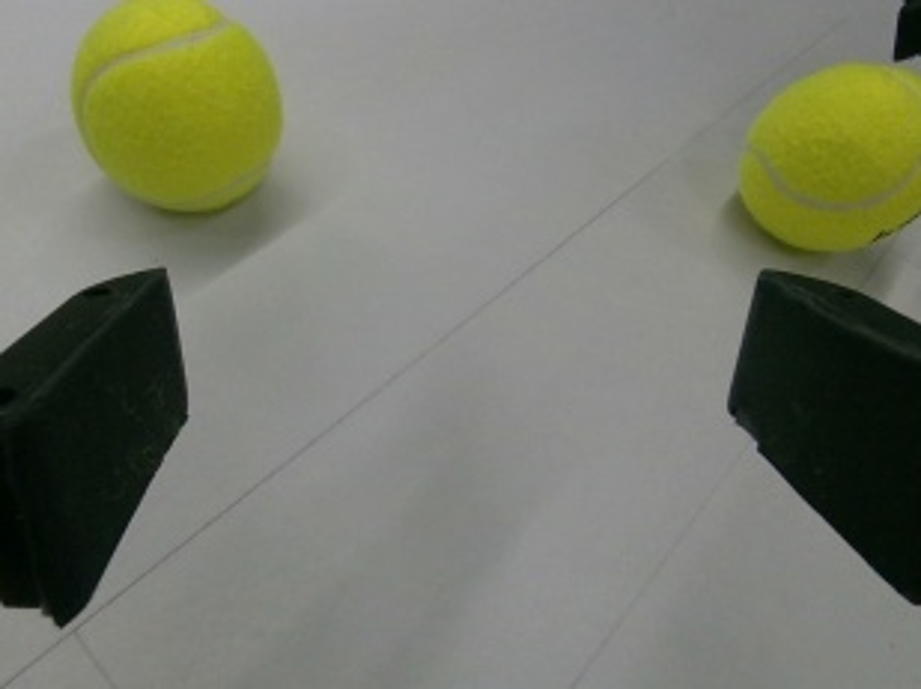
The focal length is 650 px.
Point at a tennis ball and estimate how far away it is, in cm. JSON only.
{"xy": [850, 153], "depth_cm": 21.3}
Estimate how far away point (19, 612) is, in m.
0.15
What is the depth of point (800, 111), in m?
0.22
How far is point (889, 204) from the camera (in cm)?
21.7
